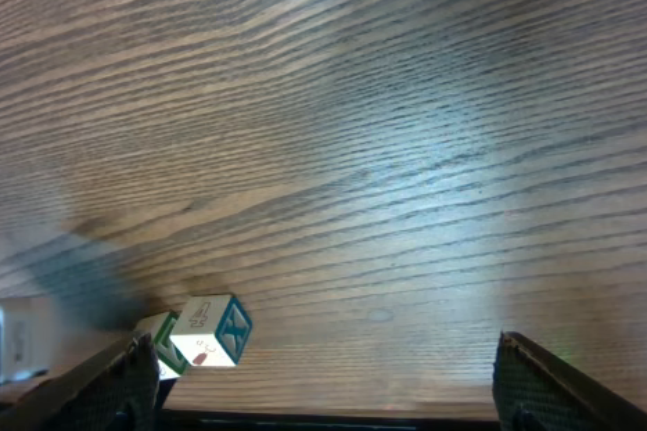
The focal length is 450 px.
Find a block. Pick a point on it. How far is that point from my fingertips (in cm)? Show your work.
Where the fingertips would meet: at (322, 355), depth ≈ 9.5 cm
Block: at (214, 326), depth ≈ 24.5 cm
Ahead = object depth - fingertip depth = 24.5 - 9.5 = 15.0 cm
Right of the fingertips ≈ -5.9 cm
Down from the fingertips ≈ 3.9 cm
Distance = √(ahead² + right² + down²) = √(15.0² + (-5.9)² + 3.9²) = 16.6 cm
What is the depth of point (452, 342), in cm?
24.7
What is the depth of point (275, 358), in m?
0.298
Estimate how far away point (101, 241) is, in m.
0.262
